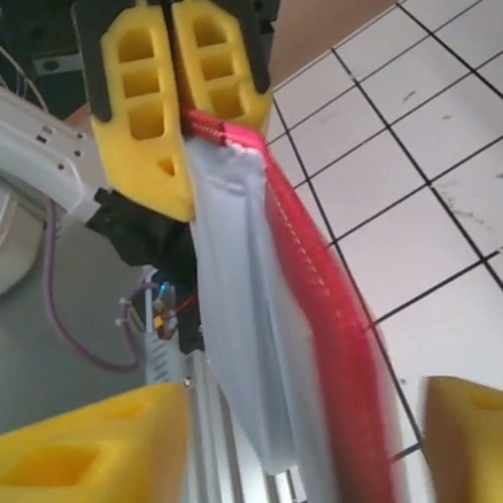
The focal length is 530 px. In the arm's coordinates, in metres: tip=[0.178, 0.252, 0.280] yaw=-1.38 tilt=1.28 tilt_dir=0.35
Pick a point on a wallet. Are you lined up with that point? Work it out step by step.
Wallet: pixel (326, 301)
Going straight down, the gripper lands: below the picture
Gap right in the picture ≈ 0.017 m
Gap up in the picture ≈ 0.003 m
Picture right, in the arm's axes = (cos(yaw), sin(yaw)) = (cos(-1.38), sin(-1.38)) = (0.190, -0.982)
Picture up, in the arm's axes = (-sin(yaw), cos(yaw)) = (0.982, 0.190)
Move = gap right * picture right + gap up * picture up = 0.017 * (0.190, -0.982) + 0.003 * (0.982, 0.190) = (0.006, -0.016) m
Goal = tip + move = (0.178, 0.252) + (0.006, -0.016) = (0.184, 0.236) m
Distance to move = sqrt(0.006^2 + (-0.016)^2) = 0.017 m
Lined up (within 0.02 m)? 0.017 < 0.02, so yes
